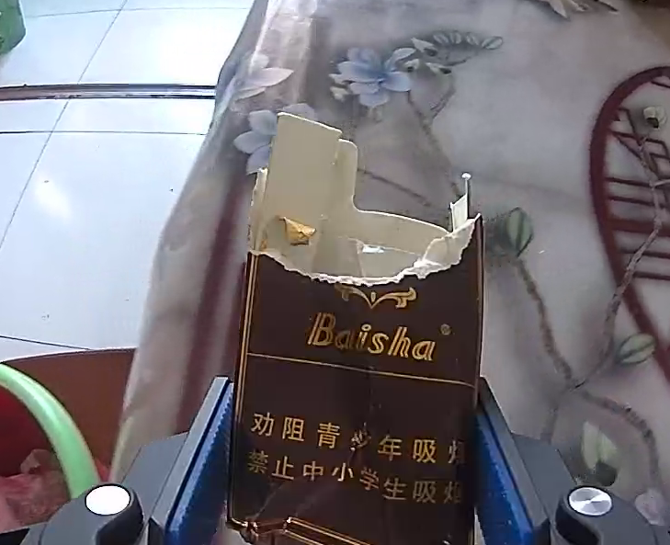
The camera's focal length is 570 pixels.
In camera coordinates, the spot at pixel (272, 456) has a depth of 10.1 cm.
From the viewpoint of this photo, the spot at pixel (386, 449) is 9.9 cm away.
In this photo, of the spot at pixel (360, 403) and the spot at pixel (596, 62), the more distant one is the spot at pixel (596, 62).
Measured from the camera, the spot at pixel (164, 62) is 150.4 cm away.
